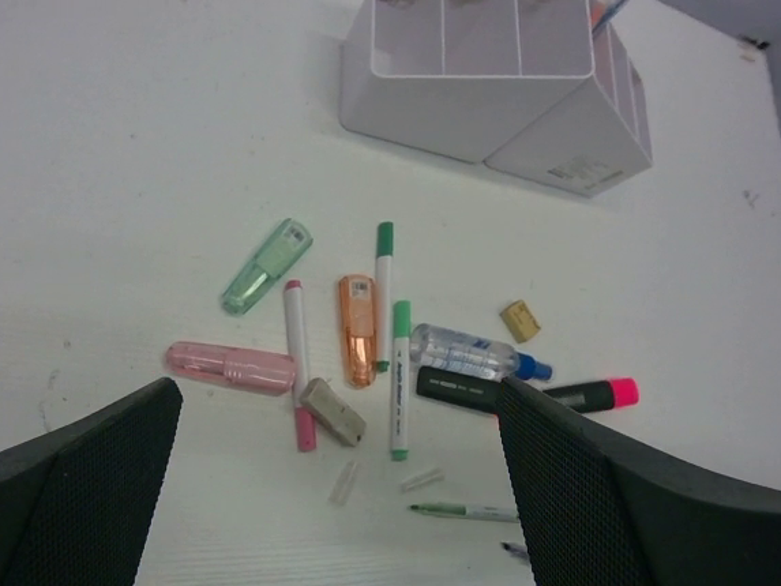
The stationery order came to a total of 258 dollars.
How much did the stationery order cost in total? The stationery order cost 258 dollars.
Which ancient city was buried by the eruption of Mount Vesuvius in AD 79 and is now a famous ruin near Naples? Pompeii
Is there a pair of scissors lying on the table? No, there isn't.
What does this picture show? Markers, translucent coloured cases, a clear bottle and other small items lie on a white surface near a pale compartmented organizer, with dark gripper fingers at the bottom.
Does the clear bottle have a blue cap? Yes, the clear bottle has a blue cap.
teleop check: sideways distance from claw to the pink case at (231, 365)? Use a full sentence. The horizontal offset in the image from the tool tip to the pink case at (231, 365) is 7.6 cm to the left.
